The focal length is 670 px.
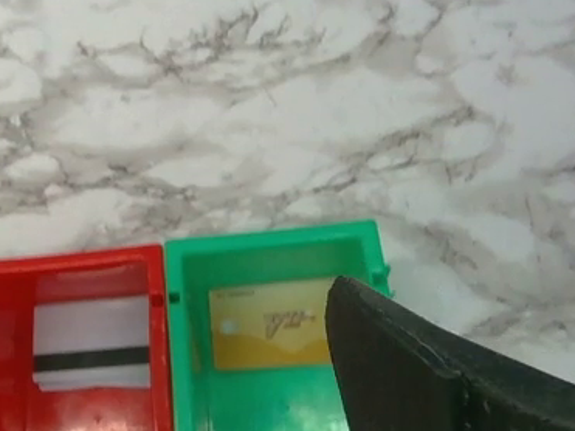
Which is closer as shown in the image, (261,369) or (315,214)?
(261,369)

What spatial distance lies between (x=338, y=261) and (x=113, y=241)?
0.531 ft

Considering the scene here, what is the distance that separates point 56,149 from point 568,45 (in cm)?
38.0

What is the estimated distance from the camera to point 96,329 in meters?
0.433

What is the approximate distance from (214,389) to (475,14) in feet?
1.100

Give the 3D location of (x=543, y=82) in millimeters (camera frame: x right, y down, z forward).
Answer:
(175, -93, 511)

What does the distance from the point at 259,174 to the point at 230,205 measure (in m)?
0.031

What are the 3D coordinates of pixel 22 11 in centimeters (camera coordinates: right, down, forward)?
(-22.7, -17.6, 54.6)

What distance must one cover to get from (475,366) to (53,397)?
0.384 meters

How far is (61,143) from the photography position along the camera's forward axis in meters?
0.498

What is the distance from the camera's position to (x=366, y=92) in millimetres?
511

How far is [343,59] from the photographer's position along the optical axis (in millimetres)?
521

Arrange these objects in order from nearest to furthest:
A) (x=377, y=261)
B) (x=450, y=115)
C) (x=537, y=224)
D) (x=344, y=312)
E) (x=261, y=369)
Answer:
(x=344, y=312)
(x=377, y=261)
(x=261, y=369)
(x=537, y=224)
(x=450, y=115)

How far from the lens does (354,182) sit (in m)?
0.484

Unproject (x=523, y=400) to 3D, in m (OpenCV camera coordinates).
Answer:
(0.027, 0.022, 0.086)

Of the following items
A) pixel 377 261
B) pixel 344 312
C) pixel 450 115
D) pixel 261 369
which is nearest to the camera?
pixel 344 312

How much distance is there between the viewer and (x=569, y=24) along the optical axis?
52.9 cm

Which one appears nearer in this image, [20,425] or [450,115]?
[20,425]

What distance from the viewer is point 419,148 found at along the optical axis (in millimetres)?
493

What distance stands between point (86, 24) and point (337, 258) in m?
0.298

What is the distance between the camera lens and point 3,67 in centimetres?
52.6

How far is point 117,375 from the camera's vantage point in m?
0.427

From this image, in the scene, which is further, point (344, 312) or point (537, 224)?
point (537, 224)
